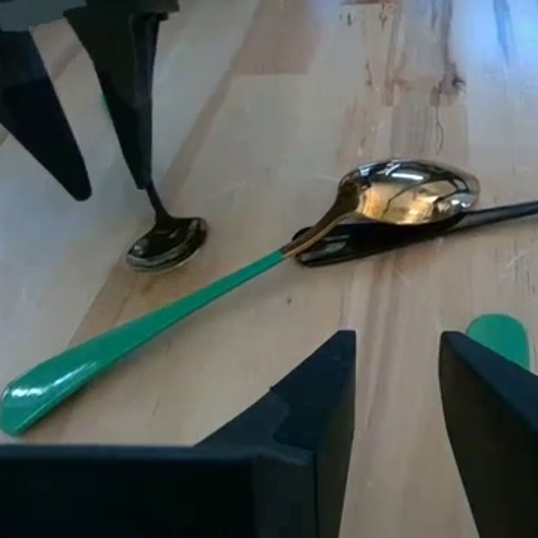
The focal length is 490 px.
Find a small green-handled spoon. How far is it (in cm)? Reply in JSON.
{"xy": [395, 192], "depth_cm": 19.1}
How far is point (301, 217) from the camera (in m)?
0.207
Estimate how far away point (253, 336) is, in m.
0.174
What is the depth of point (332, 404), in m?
0.071
